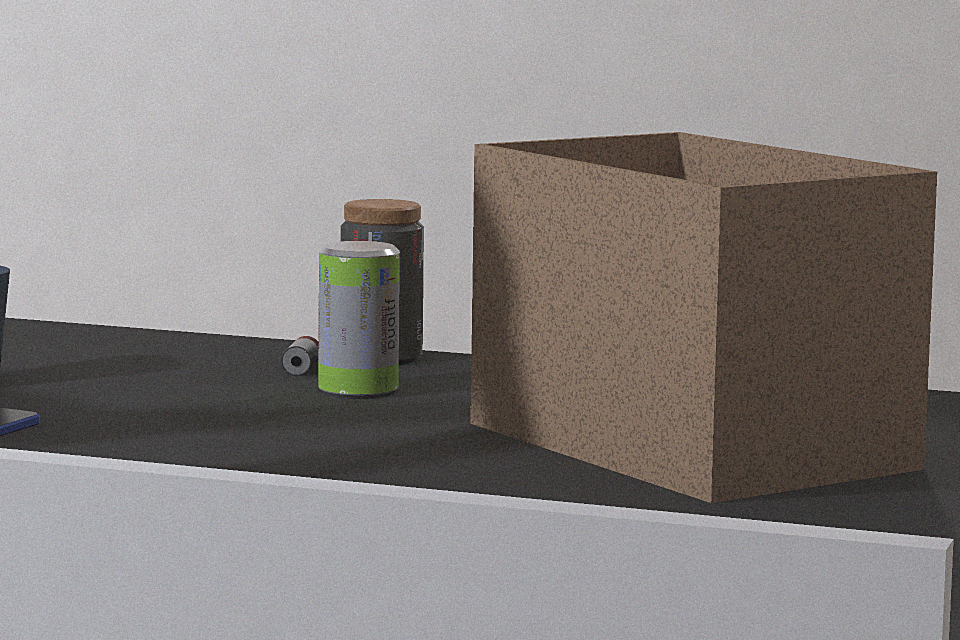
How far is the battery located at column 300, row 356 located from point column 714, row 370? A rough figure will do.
0.5 metres

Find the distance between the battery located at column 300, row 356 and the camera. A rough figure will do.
2.3 metres

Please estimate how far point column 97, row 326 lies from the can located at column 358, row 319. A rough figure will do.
0.4 metres

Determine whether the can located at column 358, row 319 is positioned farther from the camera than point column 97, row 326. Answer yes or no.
no

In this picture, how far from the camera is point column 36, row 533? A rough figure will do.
1.3 metres

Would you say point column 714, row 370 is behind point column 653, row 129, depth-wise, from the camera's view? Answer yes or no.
no

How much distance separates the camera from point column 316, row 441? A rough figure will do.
2.0 metres

